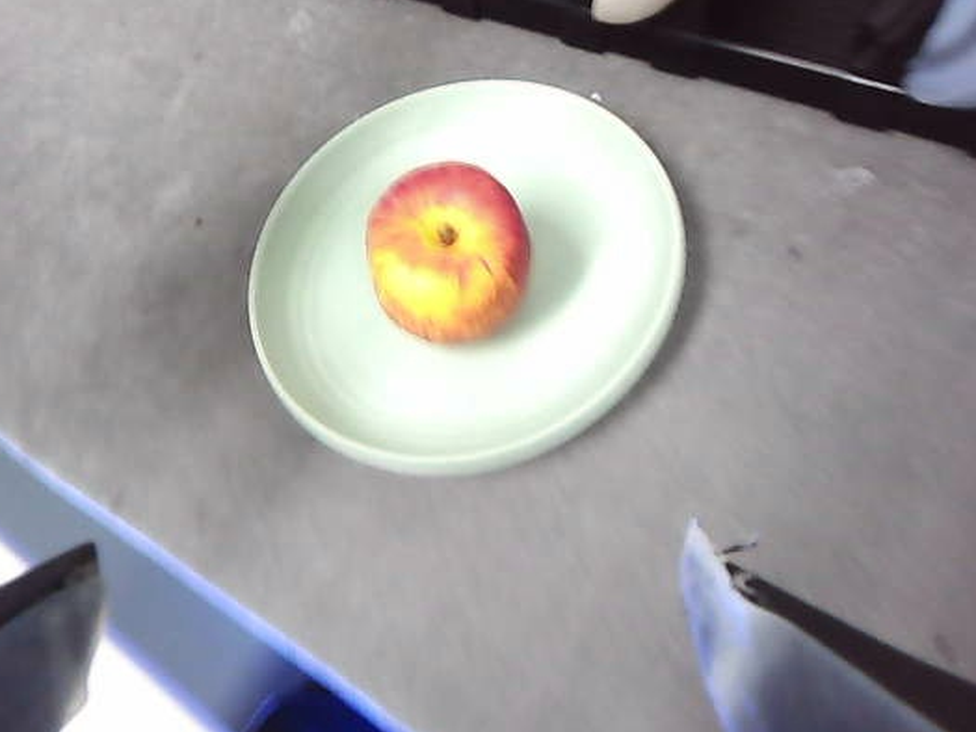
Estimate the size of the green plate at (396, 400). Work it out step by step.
True size ≈ 19.8 cm
Opposite edges: (251, 276), (683, 276)
Size in pixels = 683 - 251 = 432 px
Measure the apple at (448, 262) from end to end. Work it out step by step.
True size ≈ 7.3 cm
Opposite edges: (448, 162), (448, 340)
Size in pixels = 340 - 162 = 178 px
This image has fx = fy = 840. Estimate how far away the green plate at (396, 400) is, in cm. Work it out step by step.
Depth = focal length × true size / size in pixels = 840 × 19.8 / 432 = 38.5 cm
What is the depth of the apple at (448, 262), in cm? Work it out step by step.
Depth = focal length × true size / size in pixels = 840 × 7.3 / 178 = 34.4 cm
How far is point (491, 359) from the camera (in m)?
0.381
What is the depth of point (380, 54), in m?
0.474
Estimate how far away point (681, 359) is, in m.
0.359
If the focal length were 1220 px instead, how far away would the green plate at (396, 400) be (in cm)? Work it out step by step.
Depth = focal length × true size / size in pixels = 1220 × 19.8 / 432 = 55.9 cm
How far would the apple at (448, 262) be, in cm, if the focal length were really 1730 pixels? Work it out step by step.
Depth = focal length × true size / size in pixels = 1730 × 7.3 / 178 = 70.9 cm
